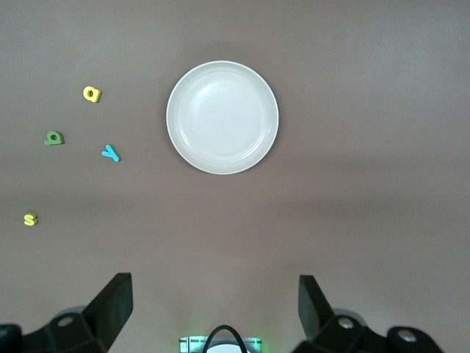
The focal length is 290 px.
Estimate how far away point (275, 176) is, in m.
0.56
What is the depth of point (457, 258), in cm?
60.3
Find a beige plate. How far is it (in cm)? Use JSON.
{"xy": [222, 118], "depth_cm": 52.1}
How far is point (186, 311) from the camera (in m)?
0.64
